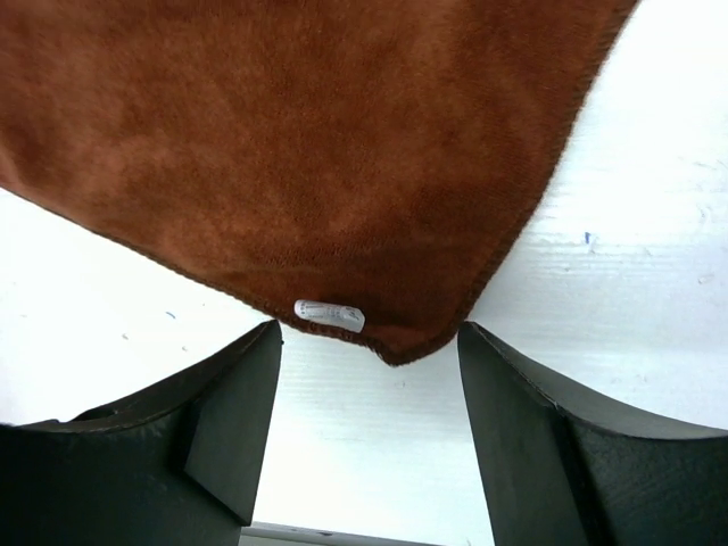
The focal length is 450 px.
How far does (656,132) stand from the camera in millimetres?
142

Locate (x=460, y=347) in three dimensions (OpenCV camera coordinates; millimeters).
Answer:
(32, 25, 167)

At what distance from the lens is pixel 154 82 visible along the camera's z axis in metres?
0.16

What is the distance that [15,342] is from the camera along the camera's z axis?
0.23 m

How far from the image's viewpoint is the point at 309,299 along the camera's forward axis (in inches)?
7.11

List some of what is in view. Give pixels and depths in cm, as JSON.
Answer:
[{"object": "small white tag", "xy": [329, 315], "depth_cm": 17.6}]

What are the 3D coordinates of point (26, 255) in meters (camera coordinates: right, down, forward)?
(-0.163, -0.012, 0.209)

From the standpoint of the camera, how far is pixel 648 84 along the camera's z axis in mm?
138

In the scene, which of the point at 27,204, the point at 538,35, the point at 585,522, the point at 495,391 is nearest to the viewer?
the point at 585,522

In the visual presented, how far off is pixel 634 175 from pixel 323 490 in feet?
0.65

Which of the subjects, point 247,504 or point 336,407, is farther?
point 336,407

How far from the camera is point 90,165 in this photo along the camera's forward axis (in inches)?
7.01

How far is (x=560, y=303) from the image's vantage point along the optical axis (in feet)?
0.55

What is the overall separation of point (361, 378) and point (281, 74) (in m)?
0.12

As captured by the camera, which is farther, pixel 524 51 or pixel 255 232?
pixel 255 232

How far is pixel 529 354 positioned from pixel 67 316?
0.711 feet

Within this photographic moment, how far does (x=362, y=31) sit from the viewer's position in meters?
0.14

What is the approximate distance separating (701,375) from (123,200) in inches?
9.33
